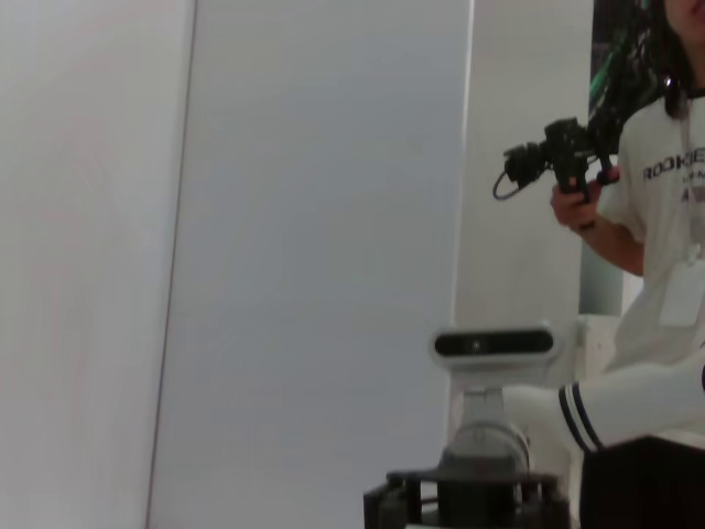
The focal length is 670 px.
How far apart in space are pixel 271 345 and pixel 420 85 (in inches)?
15.77

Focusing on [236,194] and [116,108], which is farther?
[236,194]

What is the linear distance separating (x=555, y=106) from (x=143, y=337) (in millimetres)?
1401

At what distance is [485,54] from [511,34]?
3.51 inches

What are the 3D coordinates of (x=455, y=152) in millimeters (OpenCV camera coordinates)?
(146, -152, 889)

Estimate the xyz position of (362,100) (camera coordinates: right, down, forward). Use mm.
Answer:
(24, -225, 905)

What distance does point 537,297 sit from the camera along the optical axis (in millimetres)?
1805

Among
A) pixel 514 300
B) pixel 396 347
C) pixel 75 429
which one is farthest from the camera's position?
pixel 514 300

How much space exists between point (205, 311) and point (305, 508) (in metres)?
0.292

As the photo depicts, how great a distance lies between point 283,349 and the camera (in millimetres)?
895

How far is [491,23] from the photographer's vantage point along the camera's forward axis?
189.2 centimetres

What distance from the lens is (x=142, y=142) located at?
0.819 metres

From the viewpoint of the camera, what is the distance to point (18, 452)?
61.9cm

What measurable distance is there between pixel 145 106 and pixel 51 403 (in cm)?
37.1

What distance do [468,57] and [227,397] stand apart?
561mm

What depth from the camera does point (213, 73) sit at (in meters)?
0.936

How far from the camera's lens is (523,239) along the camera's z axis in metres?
1.823

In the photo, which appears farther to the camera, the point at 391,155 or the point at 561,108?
the point at 561,108

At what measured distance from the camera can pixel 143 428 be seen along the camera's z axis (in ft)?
2.865

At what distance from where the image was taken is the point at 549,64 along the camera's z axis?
6.098ft

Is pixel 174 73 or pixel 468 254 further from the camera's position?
pixel 468 254

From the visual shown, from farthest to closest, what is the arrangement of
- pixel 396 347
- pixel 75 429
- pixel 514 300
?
pixel 514 300
pixel 396 347
pixel 75 429

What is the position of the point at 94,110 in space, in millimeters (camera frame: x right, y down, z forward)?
(-262, -164, 707)
